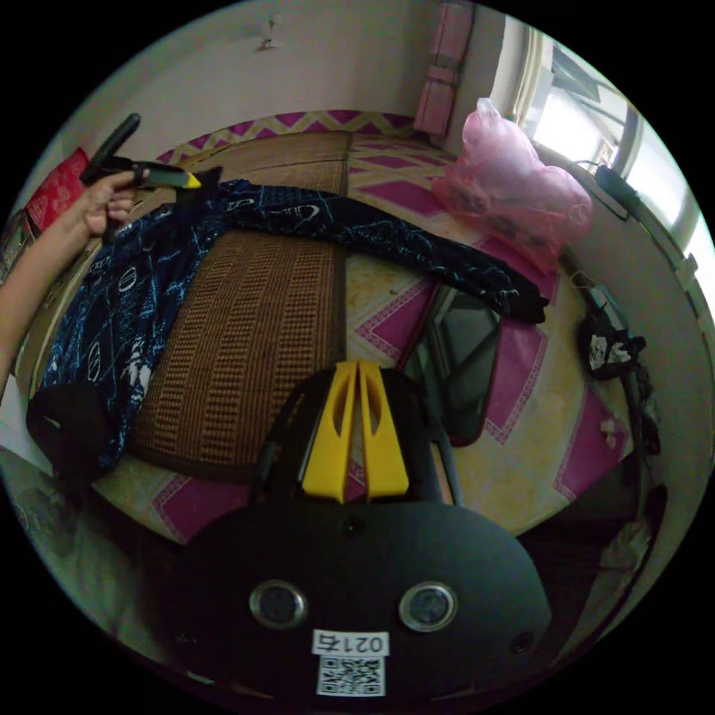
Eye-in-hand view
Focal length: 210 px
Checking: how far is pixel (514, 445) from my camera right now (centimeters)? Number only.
21.4
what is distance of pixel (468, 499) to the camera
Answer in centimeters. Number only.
18.6
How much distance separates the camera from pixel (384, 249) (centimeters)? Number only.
31.3
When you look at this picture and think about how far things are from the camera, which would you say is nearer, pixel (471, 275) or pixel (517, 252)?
pixel (471, 275)
